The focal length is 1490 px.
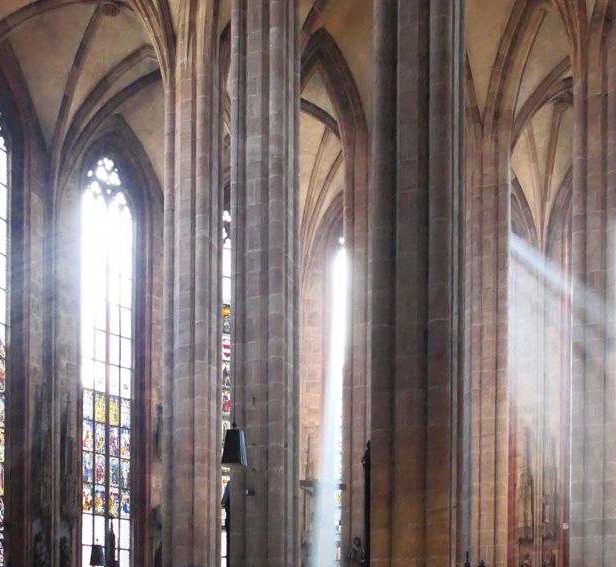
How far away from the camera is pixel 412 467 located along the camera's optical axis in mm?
16079

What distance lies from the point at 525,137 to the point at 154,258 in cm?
941

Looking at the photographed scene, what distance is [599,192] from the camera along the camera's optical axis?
26.2 meters

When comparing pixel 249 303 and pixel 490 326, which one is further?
pixel 490 326

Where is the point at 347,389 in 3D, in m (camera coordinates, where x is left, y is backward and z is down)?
(-0.91, -34.46, 2.44)

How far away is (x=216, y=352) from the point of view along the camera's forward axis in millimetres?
25461

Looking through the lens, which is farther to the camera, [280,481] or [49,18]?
[49,18]

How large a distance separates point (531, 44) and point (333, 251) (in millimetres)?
9478

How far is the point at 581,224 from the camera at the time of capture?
1033 inches

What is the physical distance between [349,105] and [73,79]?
602 cm

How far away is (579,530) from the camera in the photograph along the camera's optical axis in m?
25.1

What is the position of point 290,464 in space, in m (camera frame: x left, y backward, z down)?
(0.24, -21.29, 2.56)

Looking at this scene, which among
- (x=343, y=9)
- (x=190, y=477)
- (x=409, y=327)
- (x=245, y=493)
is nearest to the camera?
(x=409, y=327)

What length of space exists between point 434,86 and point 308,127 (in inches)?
774

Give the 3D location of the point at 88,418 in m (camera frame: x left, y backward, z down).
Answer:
(4.97, -34.40, 3.06)

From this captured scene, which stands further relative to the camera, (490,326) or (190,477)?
(490,326)

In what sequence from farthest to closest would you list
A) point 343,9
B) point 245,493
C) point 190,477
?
1. point 343,9
2. point 190,477
3. point 245,493

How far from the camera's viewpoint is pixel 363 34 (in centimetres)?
3114

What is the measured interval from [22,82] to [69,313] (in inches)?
204

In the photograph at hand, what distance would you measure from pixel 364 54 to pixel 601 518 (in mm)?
11585

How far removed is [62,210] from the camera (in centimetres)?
3373

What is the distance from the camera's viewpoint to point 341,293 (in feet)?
126

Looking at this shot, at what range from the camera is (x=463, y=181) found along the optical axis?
17245mm
